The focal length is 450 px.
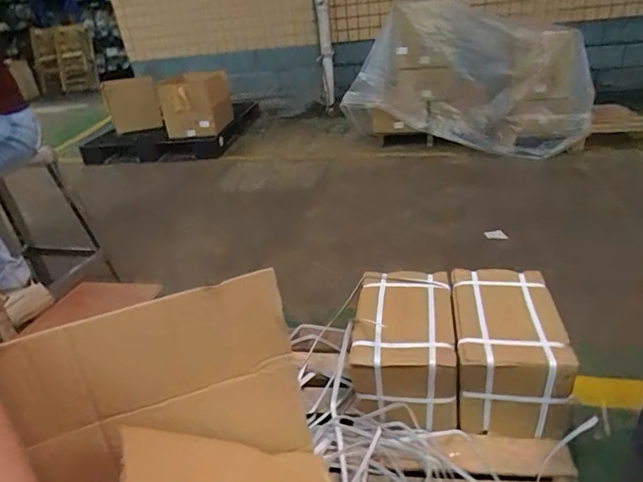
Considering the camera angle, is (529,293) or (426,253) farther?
(426,253)

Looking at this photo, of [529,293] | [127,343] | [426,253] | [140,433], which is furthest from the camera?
[426,253]

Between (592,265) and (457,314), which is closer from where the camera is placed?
(457,314)

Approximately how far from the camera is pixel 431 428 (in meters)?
0.91

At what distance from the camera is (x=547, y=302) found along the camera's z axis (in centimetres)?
98.0

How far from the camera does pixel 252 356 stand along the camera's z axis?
0.42 m

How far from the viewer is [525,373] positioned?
31.93 inches

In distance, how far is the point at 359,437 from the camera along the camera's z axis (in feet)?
2.92

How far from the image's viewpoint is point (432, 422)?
0.91 metres

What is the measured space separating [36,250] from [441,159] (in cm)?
223.9

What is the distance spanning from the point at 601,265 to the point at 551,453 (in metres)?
1.14

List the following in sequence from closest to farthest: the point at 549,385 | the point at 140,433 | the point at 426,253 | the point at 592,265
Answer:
the point at 140,433
the point at 549,385
the point at 592,265
the point at 426,253

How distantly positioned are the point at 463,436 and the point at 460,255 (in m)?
1.18

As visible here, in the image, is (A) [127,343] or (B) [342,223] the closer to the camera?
(A) [127,343]

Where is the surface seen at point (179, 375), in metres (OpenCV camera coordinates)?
(-0.123, 0.117, 0.393)

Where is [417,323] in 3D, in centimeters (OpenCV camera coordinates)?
(22.4, 19.3, 103.1)

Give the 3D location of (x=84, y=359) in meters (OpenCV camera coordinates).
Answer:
(-0.194, 0.097, 0.371)

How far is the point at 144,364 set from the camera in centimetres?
38.0

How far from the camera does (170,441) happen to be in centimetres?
35.9

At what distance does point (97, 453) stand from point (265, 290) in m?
0.20

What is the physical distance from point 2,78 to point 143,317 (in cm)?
121.1

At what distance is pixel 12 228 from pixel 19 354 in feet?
5.34

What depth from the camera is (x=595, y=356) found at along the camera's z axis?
1.23m
